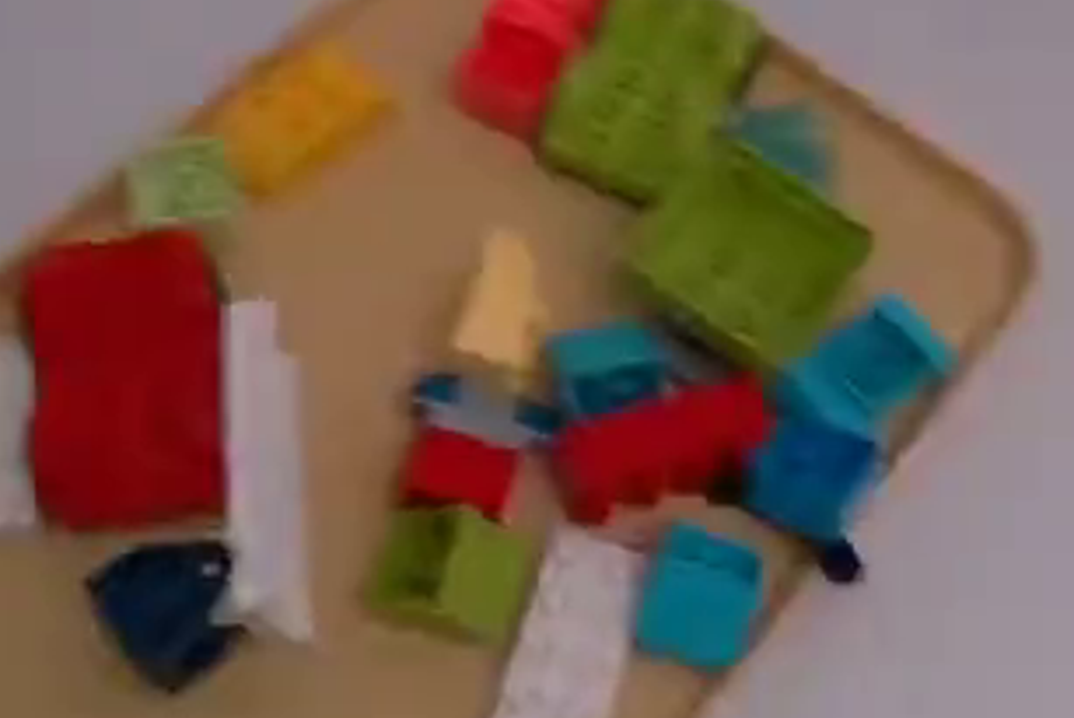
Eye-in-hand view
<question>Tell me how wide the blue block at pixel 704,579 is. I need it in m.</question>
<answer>0.033 m</answer>
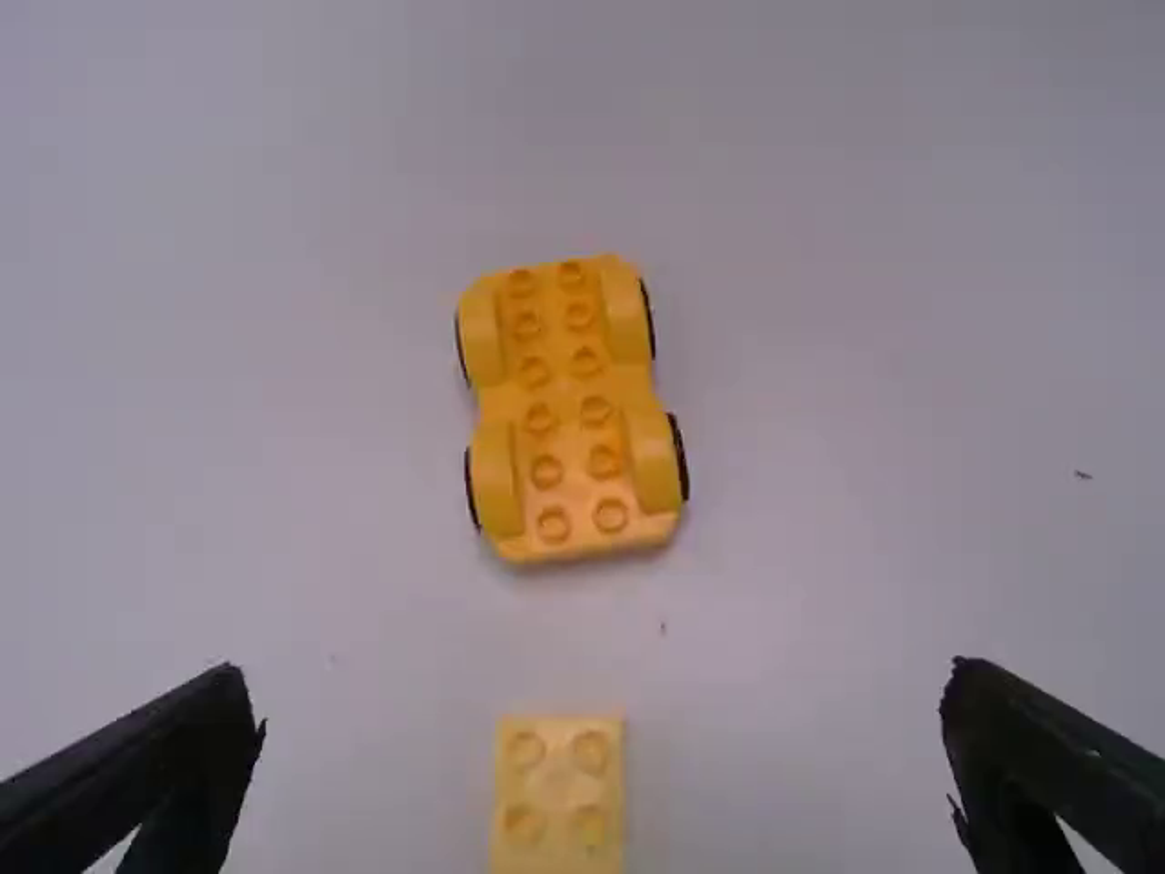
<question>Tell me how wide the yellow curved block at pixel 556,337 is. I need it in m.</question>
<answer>0.051 m</answer>
